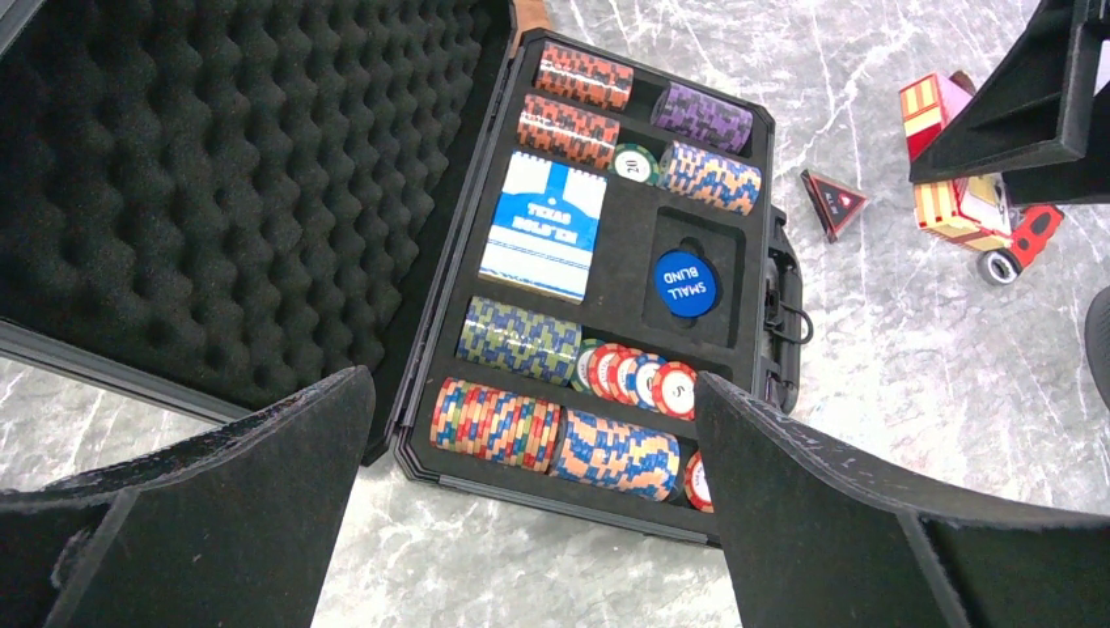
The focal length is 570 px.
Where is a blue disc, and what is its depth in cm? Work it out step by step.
Position in the image: (683, 275)
Edge pixels: (666, 254), (705, 312)
Size in pixels = √((705 − 666)² + (312 − 254)²) = 70 px
Real size ≈ 4.8 cm
Depth = focal length × real size ÷ size in pixels = 570 × 4.8 ÷ 70 = 39.1 cm
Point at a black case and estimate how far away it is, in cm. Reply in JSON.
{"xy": [255, 151], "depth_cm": 24.2}
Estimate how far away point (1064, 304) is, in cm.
52.5
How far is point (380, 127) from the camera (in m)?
0.313
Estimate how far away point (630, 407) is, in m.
0.338
